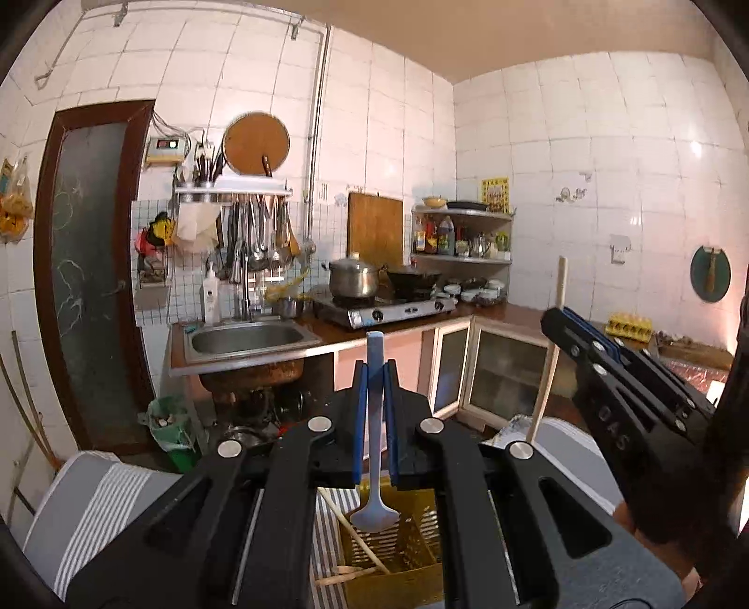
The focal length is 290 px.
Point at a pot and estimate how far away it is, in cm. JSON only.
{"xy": [355, 278], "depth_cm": 132.5}
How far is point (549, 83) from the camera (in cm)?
142.1
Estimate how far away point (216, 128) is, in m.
1.117
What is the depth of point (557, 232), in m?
1.652
